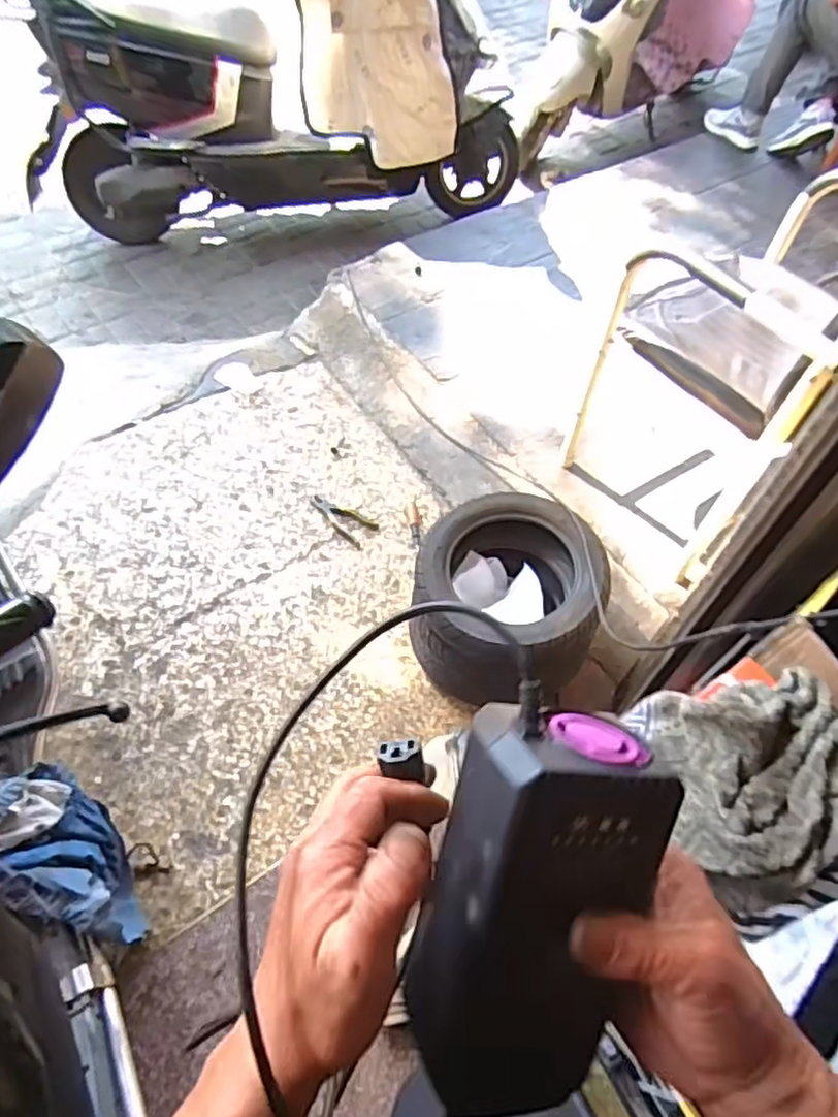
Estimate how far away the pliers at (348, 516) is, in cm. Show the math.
Edges: (310, 499), (378, 530)
Actual size across the view ≈ 18.3 cm
Size in pixels = √((378 − 310)² + (530 − 499)²) = 75 px
Focal length ≈ 680 px
Distance from the camera = focal length × actual size / size in pixels = 680 × 18.3 / 75 = 165.9 cm
